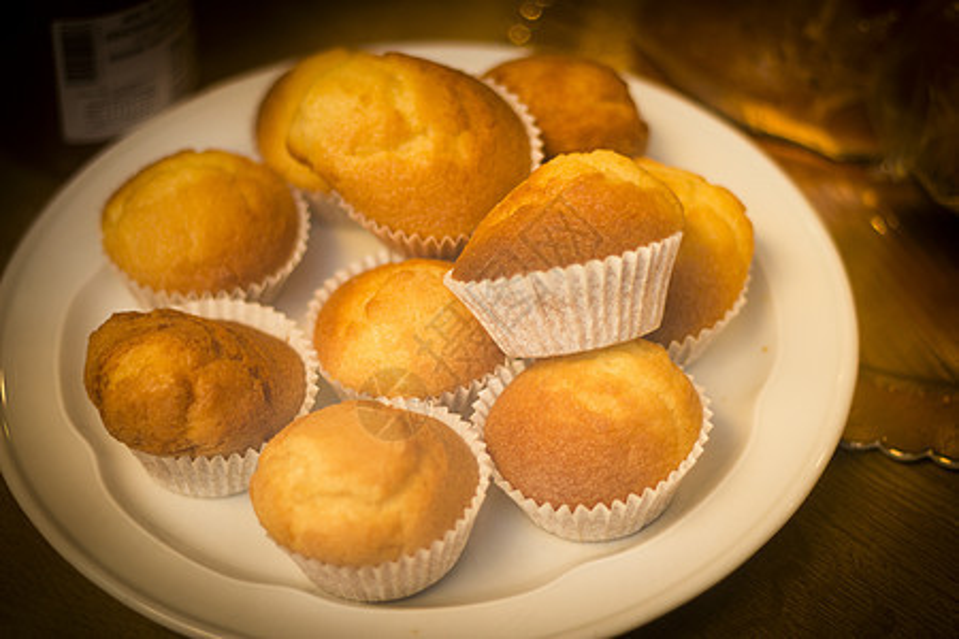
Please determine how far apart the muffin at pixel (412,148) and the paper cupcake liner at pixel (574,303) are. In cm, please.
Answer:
roughly 7.6 centimeters
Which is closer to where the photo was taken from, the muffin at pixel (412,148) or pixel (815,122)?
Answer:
The closer one is the muffin at pixel (412,148).
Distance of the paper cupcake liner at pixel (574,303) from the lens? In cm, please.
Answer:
The camera is 41.9 centimeters from the paper cupcake liner at pixel (574,303).
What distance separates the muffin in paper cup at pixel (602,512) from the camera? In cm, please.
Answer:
I'd estimate 41.3 centimeters.
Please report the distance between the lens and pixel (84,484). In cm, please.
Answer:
Around 43.3 centimeters.
